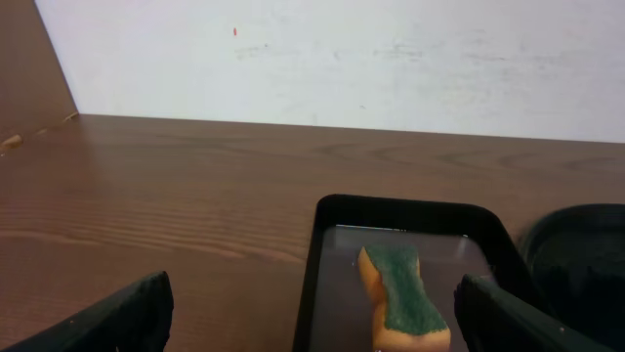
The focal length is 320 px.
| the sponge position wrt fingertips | 2.8 inches to the right, 5.0 inches down and 3.4 inches forward. |
